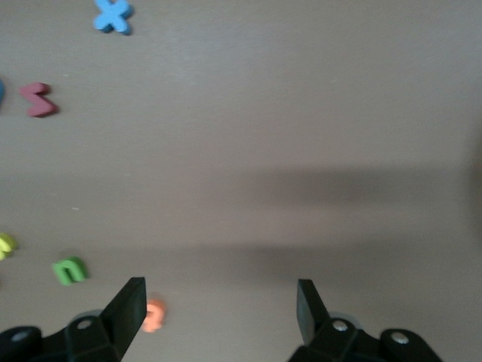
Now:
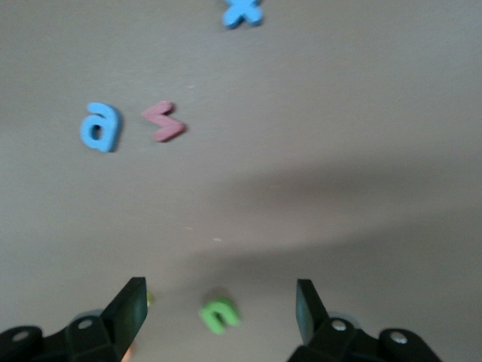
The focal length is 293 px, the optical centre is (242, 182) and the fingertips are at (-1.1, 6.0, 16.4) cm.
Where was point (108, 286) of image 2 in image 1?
out of view
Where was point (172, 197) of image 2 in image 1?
[41, 166]
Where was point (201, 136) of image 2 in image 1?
[72, 119]
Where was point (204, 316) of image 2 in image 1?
[55, 269]
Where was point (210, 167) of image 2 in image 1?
[76, 148]
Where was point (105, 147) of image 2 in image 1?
out of view
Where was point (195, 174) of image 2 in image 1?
[62, 151]
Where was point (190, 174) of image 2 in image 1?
[58, 150]
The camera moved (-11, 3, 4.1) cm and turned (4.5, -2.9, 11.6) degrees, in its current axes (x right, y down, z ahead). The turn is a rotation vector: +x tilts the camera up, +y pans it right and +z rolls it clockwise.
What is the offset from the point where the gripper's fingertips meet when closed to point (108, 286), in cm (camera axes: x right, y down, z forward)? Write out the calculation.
Match in image 1: out of view, so can't triangulate
Estimated depth ≈ 23.9 cm
Right of the camera ≈ -11.1 cm
Down from the camera ≈ 8.6 cm
Offset = (right, down, depth) − fingertips = (-11.1, 8.6, 23.9) − (-1.1, 6.0, 16.4) = (-10.0, 2.6, 7.5) cm
Between the fingers? no
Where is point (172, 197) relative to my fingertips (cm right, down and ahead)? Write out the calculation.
Match in image 1: (41, 166)
Lens distortion: small
With the camera's turn undone = (41, 166) rotated by (-4.5, 2.9, -11.6) degrees = (64, 227)
Disparity in x = 64 − 172 = -108 px
Pixels from centre = 64 − 242 = -178 px
Depth = (focal length × move right − pixels from centre × move ahead) / disparity = (293 × (-11) − (-178) × 4.1) / (-108) = (-3223 − (-729.8)) / (-108) = -2493.2 / (-108) = 23.1 cm
Right of the camera = (x − centre x) × depth / focal length = (172 − 242) × 23.1 / 293 = -5.5 cm
Down from the camera = (y − centre y) × depth / focal length = (197 − 182) × 23.1 / 293 = 1.2 cm
Offset = (right, down, depth) − fingertips = (-5.5, 1.2, 23.1) − (-1.1, 6.0, 16.4) = (-4.4, -4.8, 6.7) cm
Between the fingers? no
